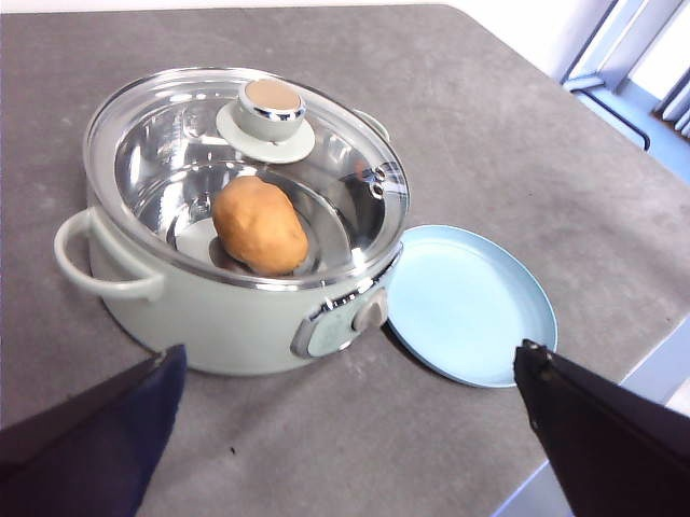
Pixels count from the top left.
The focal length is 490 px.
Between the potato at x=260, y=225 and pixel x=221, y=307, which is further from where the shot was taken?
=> potato at x=260, y=225
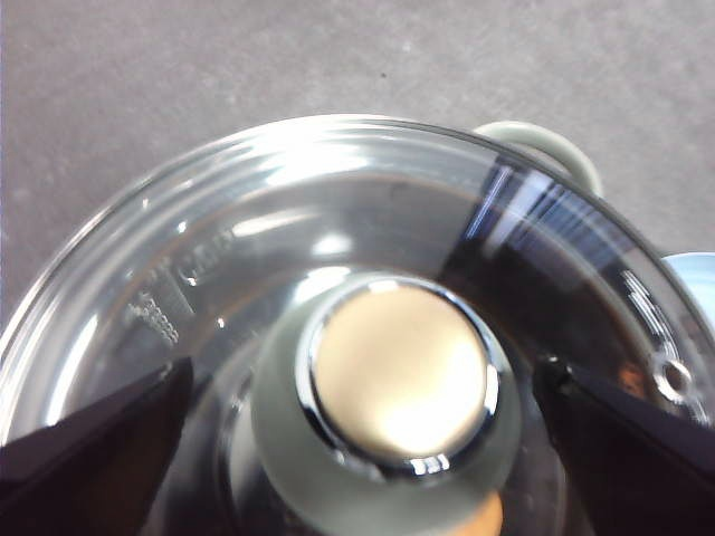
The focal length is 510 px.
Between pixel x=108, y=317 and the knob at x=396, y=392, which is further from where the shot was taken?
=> pixel x=108, y=317
